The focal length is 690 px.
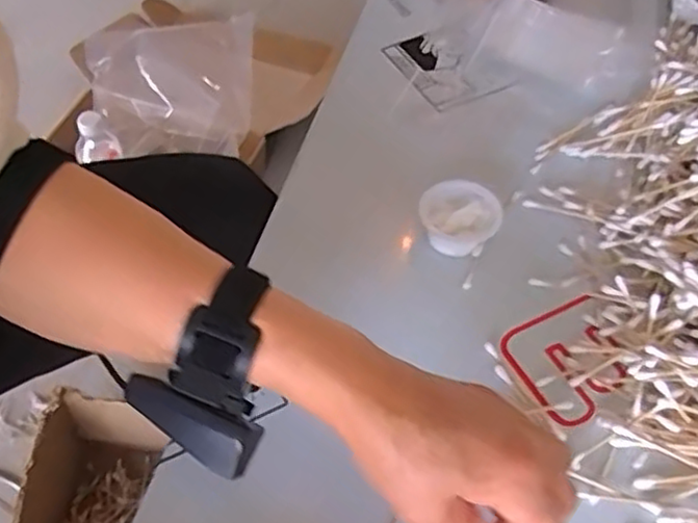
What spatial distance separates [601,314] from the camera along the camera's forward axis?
0.465 m

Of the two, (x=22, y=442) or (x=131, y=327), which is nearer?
(x=131, y=327)

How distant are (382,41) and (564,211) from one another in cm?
23.2

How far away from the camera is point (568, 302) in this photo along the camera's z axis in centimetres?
47.1

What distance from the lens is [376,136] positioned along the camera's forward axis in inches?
22.80

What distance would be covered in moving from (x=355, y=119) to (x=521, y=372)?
0.259 meters

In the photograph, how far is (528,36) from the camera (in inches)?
23.99

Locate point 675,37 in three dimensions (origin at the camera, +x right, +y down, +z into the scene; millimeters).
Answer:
(279, -193, 631)

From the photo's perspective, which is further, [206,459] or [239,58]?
[239,58]

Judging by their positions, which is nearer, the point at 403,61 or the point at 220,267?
the point at 220,267

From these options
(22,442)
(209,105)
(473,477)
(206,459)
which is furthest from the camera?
(209,105)

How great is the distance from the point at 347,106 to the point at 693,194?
26.7 cm

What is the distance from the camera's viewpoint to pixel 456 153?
55.9cm

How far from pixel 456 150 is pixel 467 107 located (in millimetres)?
41

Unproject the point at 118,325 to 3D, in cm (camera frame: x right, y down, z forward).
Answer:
(-10.9, 3.0, 31.9)

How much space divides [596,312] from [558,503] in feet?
0.552

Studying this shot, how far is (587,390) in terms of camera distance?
437mm

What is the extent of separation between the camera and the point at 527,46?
60.8 cm

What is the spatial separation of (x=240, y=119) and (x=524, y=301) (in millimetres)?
702

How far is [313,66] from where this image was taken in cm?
129.2

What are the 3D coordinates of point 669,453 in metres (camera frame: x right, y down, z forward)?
(0.173, 0.105, 0.395)

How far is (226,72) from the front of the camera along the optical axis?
1079mm

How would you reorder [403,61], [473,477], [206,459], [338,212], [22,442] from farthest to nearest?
1. [22,442]
2. [403,61]
3. [338,212]
4. [206,459]
5. [473,477]
